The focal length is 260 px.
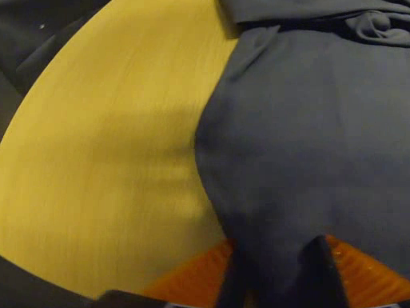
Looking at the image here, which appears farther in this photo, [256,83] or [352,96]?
[256,83]

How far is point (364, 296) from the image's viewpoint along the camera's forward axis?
6.7cm

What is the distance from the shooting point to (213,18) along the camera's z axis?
11.93 inches

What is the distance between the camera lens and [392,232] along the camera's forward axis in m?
0.114

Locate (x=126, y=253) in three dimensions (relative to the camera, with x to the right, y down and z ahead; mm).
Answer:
(-59, 76, 160)

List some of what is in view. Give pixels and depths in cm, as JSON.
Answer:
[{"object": "yellow wooden table", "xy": [109, 145], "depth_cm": 21.4}, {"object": "dark grey button shirt", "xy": [349, 145], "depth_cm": 15.3}]

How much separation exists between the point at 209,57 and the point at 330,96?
0.136 meters

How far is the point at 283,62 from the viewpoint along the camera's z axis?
215 millimetres

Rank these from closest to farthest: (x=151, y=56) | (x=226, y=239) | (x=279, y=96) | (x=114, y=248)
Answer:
(x=226, y=239), (x=114, y=248), (x=279, y=96), (x=151, y=56)

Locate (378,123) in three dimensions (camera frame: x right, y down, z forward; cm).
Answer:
(12.6, -2.5, 15.5)

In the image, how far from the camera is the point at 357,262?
3.66 inches

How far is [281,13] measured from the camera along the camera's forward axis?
0.233m

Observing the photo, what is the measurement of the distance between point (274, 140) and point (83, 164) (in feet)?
0.540

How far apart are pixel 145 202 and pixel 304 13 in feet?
0.847

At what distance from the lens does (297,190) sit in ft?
0.483

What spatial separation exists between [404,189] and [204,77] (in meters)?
0.201

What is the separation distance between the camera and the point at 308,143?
16.3 cm

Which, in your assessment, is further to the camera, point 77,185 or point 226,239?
point 77,185
